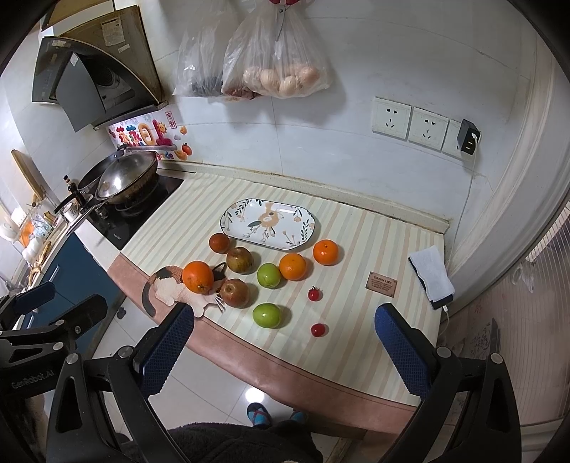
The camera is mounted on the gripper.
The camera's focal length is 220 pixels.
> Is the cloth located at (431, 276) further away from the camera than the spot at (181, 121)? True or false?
false
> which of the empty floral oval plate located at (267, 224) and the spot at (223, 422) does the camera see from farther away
Looks like the spot at (223, 422).
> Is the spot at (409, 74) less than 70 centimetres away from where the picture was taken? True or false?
true
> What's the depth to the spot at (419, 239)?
It's roughly 0.550 metres from the lens.
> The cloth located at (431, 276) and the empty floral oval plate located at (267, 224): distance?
Best guess: 0.473 metres.
